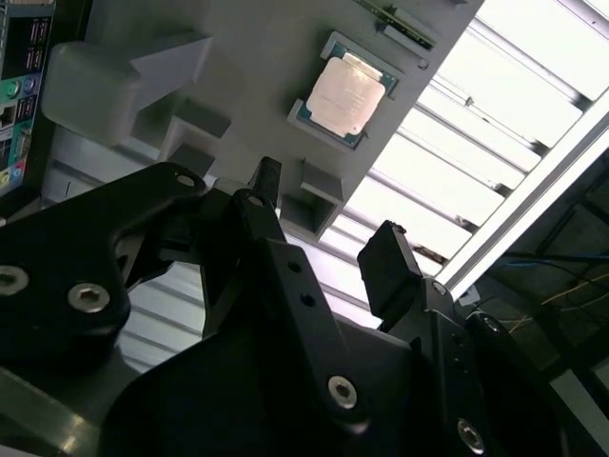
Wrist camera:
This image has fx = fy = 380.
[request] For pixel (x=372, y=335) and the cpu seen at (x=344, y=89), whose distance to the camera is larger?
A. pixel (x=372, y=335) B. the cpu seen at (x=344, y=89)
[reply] B
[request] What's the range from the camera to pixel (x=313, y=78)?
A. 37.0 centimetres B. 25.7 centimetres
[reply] B
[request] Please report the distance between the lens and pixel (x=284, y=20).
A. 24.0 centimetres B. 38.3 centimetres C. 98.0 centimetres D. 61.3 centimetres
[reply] A
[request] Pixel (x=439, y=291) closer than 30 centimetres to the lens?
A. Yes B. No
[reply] A
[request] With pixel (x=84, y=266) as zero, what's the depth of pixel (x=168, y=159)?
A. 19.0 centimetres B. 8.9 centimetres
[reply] A
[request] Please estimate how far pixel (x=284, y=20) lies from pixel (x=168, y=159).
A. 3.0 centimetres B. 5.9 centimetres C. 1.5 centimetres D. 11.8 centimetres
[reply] D
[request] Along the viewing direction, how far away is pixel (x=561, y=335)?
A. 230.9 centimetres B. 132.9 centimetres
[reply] B
